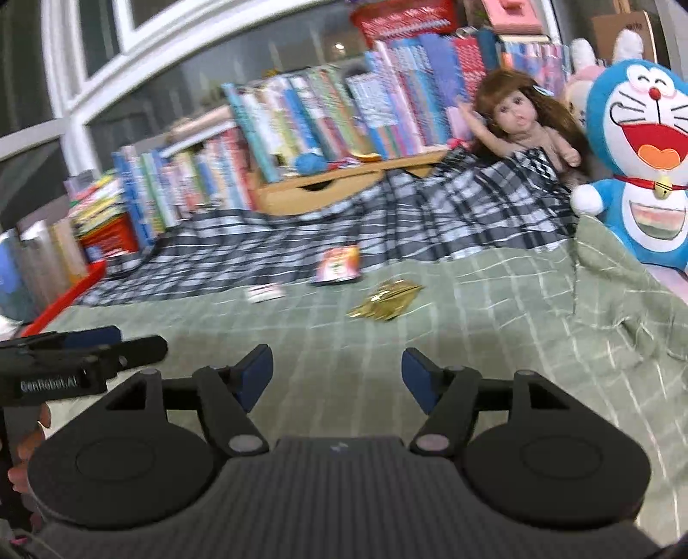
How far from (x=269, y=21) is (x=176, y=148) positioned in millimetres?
422

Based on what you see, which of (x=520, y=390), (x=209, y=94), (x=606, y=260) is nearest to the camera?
(x=520, y=390)

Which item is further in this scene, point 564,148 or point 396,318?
point 564,148

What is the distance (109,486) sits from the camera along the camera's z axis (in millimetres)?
36

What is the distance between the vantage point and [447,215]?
19.40 inches

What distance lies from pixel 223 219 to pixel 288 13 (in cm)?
55.0

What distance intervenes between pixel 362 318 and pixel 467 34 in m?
0.56

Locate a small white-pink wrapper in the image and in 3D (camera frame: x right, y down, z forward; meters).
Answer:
(263, 293), at (-0.096, 0.022, 0.393)

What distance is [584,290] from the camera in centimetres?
24.5

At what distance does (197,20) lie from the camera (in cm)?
57.9

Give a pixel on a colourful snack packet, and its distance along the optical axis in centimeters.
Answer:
(339,265), 37.0 centimeters

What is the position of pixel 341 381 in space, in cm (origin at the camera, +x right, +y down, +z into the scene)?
(0.0, 8.5, 25.1)

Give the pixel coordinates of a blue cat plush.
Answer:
(645, 164)

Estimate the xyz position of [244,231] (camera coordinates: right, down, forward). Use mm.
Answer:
(-205, -93, 658)

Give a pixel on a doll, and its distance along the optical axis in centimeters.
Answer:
(523, 125), 37.8 centimeters

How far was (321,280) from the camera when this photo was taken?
0.37m

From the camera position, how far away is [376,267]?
0.38 metres

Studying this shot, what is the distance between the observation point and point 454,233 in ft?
1.32

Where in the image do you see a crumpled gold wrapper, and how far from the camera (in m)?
(386, 299), 0.296 m

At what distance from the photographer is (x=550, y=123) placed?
363 millimetres

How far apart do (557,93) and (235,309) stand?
1.991ft
